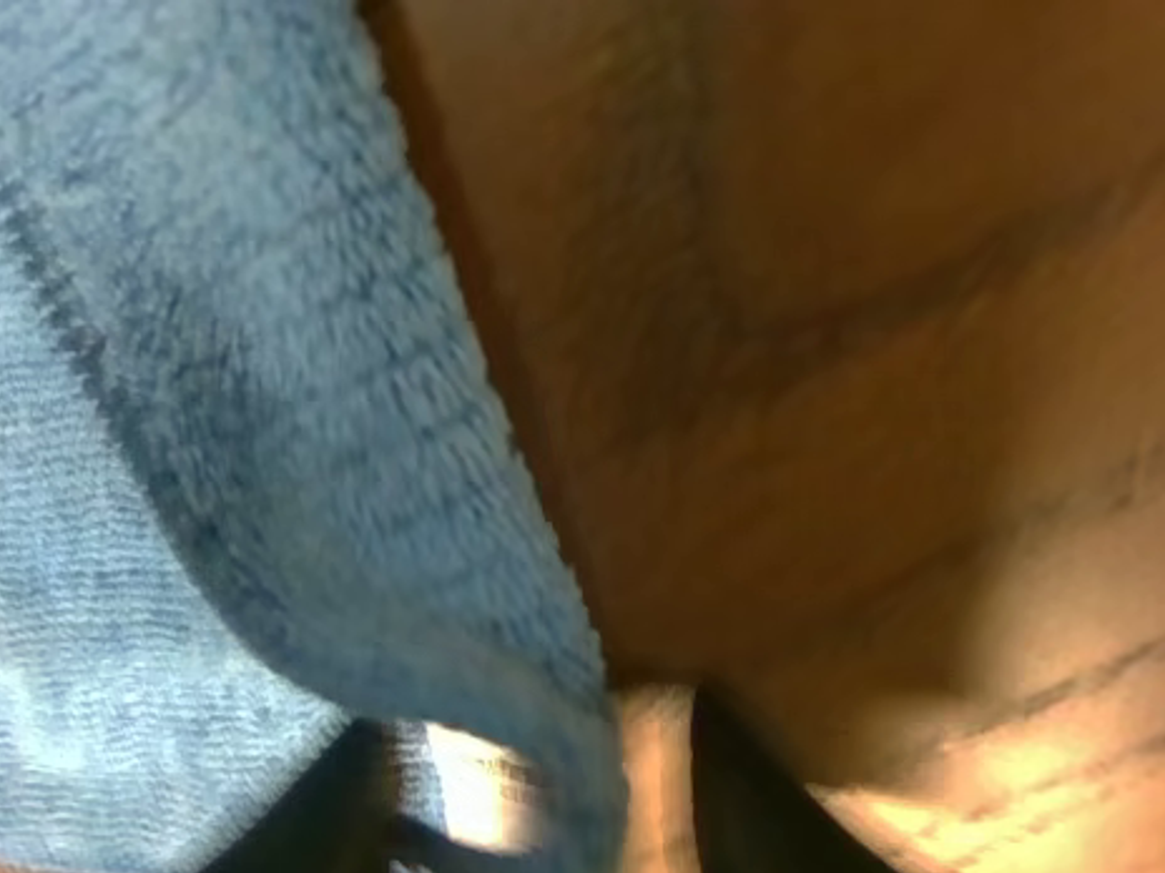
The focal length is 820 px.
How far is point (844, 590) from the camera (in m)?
0.09
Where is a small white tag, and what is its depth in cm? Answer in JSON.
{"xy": [488, 778], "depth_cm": 9.8}
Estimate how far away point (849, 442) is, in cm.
8.0
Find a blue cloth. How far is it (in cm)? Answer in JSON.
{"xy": [144, 528], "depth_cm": 10.2}
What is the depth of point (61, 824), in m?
0.13
